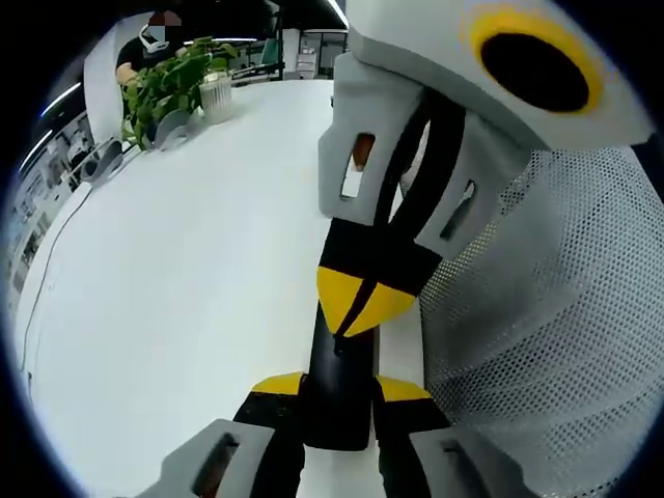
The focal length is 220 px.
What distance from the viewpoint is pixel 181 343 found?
0.123 metres

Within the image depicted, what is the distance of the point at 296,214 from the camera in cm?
20.7

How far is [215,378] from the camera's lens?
0.376ft

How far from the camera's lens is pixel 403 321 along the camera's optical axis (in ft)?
0.499

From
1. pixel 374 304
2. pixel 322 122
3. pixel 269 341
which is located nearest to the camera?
pixel 374 304

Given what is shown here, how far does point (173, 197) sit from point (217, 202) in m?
0.087

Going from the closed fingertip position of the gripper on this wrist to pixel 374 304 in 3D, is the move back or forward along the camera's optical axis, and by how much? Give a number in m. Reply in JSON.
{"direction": "back", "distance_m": 0.020}

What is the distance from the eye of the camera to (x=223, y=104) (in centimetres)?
36.6

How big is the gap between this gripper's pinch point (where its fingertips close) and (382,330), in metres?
0.038

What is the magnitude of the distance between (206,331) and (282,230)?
11.0 cm

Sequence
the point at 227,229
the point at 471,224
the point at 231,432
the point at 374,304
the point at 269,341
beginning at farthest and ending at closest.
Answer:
the point at 227,229 > the point at 269,341 > the point at 374,304 > the point at 471,224 > the point at 231,432

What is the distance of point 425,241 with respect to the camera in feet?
0.285

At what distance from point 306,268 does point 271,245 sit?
40mm

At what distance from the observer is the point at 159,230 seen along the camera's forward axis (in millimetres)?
183

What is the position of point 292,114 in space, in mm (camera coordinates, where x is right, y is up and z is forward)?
(-122, 363, 416)

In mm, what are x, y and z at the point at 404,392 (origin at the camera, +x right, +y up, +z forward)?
(28, -57, 86)

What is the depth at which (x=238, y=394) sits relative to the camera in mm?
111

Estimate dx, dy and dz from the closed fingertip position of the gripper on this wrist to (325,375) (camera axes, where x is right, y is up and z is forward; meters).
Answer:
(-0.008, -0.013, -0.006)

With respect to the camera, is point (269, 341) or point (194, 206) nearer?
point (269, 341)

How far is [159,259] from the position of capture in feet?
0.530

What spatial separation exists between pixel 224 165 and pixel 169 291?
20.8 cm

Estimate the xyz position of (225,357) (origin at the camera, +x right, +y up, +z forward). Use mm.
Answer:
(-80, -61, 124)

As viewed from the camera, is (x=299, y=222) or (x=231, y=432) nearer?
(x=231, y=432)

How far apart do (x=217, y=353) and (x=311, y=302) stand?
79 millimetres

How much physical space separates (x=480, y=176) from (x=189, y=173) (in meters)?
0.360

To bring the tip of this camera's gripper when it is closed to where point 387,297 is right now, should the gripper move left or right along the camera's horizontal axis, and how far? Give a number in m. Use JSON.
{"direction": "right", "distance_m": 0.023}

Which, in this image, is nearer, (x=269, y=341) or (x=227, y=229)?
(x=269, y=341)
